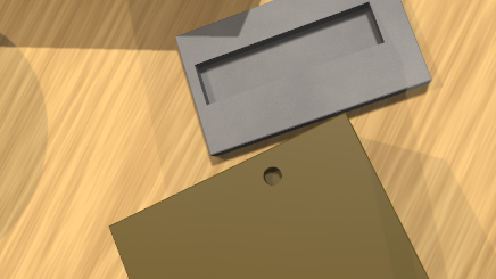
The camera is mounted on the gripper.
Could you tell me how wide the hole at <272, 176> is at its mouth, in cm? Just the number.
0.7
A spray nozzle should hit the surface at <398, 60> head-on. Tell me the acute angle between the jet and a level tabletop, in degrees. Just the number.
90
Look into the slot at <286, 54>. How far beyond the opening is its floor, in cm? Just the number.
0.9
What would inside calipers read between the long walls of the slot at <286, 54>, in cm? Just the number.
2.2
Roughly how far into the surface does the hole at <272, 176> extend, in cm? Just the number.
0.4
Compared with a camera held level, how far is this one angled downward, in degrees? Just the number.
78
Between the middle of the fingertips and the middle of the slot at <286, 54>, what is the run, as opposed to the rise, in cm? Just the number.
9.5
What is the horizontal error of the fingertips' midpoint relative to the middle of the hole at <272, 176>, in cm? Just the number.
3.7
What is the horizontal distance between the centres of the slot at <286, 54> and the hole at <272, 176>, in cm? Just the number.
6.1
